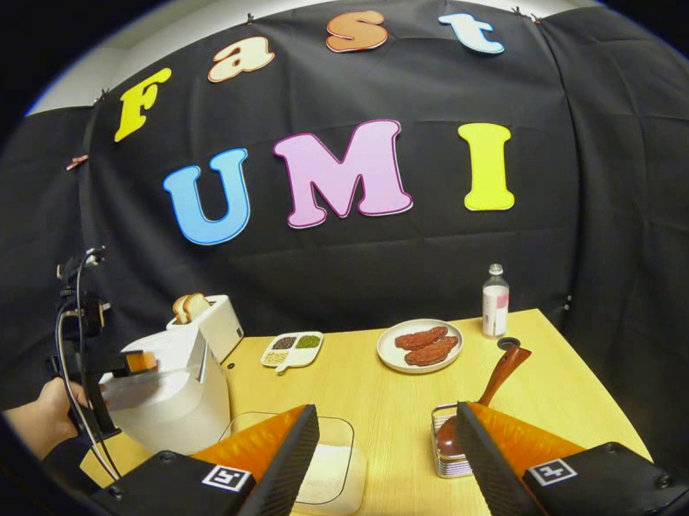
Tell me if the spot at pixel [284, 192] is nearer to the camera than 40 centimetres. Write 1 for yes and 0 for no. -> 0
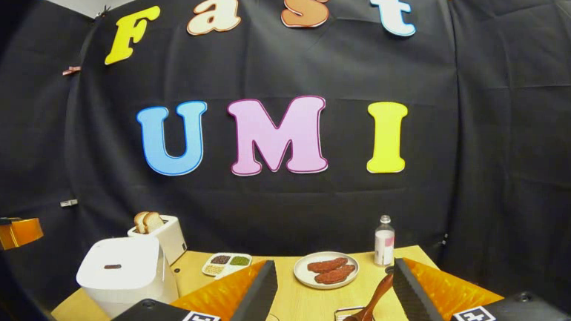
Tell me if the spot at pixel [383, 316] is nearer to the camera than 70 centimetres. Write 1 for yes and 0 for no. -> 1
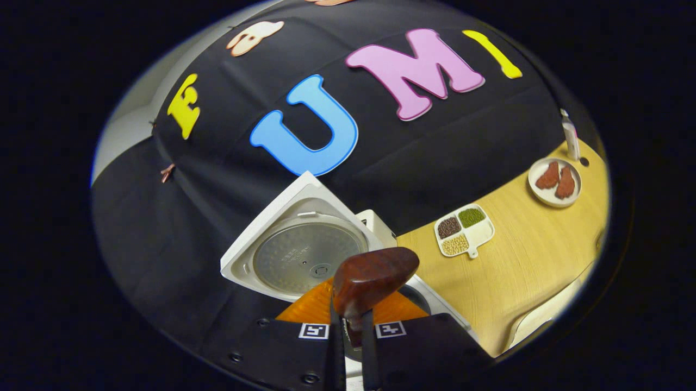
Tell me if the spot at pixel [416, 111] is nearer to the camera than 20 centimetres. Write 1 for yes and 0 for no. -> 0
